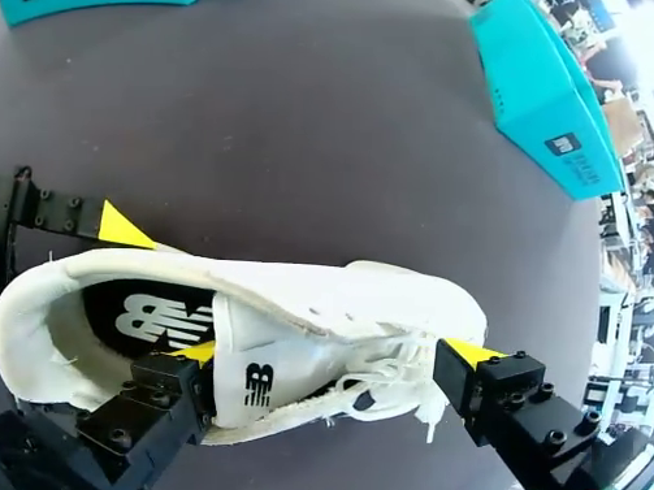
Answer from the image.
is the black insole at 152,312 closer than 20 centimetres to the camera Yes
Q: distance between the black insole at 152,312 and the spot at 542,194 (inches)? Roughly 20.4 inches
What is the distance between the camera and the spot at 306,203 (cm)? Roughly 19.6 centimetres
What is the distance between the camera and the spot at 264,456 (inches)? Roughly 6.4 inches
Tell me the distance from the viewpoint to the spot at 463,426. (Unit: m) Roughly 0.238 metres
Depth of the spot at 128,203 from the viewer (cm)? Roughly 14.9 centimetres
